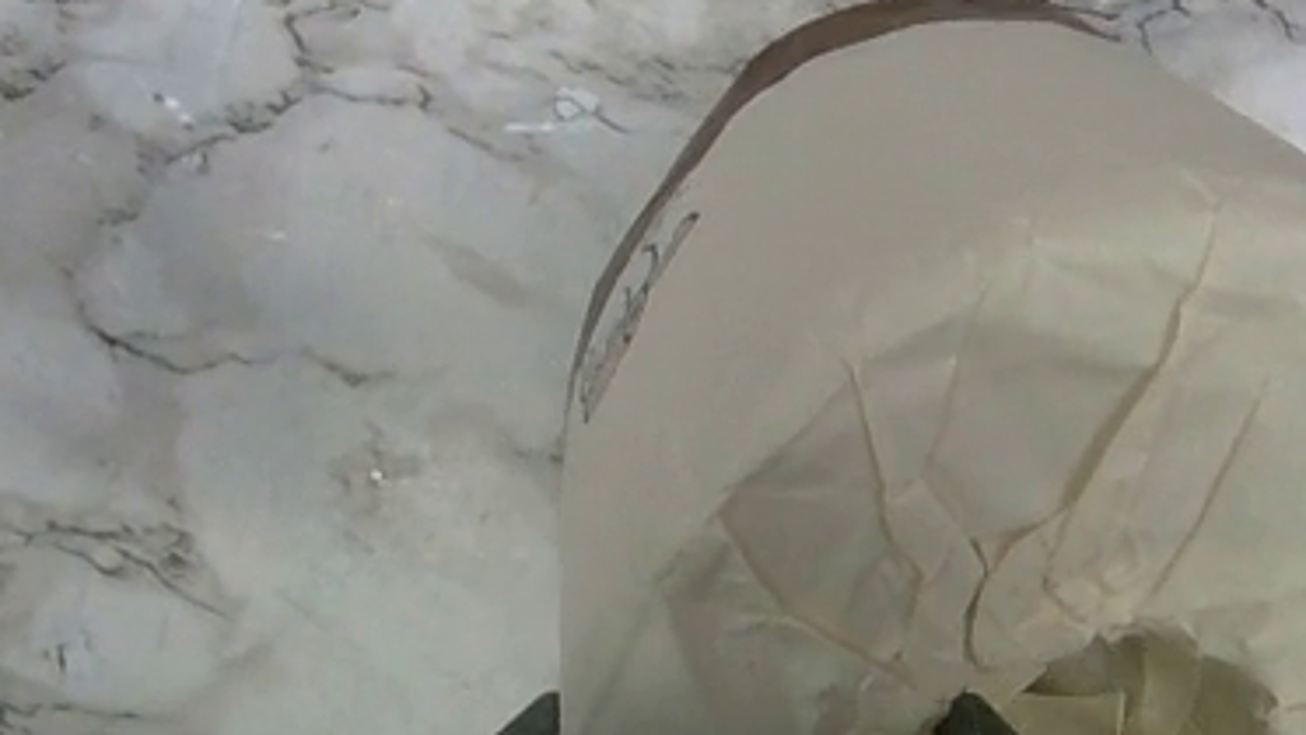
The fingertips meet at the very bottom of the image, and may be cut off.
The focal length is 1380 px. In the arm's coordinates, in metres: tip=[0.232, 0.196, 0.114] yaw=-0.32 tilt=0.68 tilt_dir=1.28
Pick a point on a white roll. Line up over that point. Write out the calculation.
White roll: pixel (1010, 379)
Going straight down, the gripper lands at: (765, 724)
Error right in the picture: about 0.024 m
Error up in the picture: about 0.039 m
Picture right, in the arm's axes = (cos(yaw), sin(yaw)) = (cos(-0.32), sin(-0.32)) = (0.949, -0.315)
Picture up, in the arm's axes = (-sin(yaw), cos(yaw)) = (0.315, 0.949)
Move = error right * picture right + error up * picture up = 0.024 * (0.949, -0.315) + 0.039 * (0.315, 0.949) = (0.035, 0.029) m
Goal = tip + move = (0.232, 0.196) + (0.035, 0.029) = (0.267, 0.225) m
Distance to move = sqrt(0.035^2 + 0.029^2) = 0.045 m
Lined up before moving (within 0.02 m)? 0.045 >= 0.02, so no
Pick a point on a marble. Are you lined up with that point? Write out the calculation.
Marble: pixel (201, 78)
Going straight down, the gripper lands at: (765, 724)
Error right in the picture: about -0.101 m
Error up in the picture: about 0.083 m
Picture right, in the arm's axes = (cos(yaw), sin(yaw)) = (cos(-0.32), sin(-0.32)) = (0.949, -0.315)
Picture up, in the arm's axes = (-sin(yaw), cos(yaw)) = (0.315, 0.949)
Move = error right * picture right + error up * picture up = -0.101 * (0.949, -0.315) + 0.083 * (0.315, 0.949) = (-0.070, 0.111) m
Goal = tip + move = (0.232, 0.196) + (-0.070, 0.111) = (0.162, 0.307) m
Distance to move = sqrt((-0.070)^2 + 0.111^2) = 0.131 m
Lined up (within 0.02 m)? 0.131 >= 0.02, so no
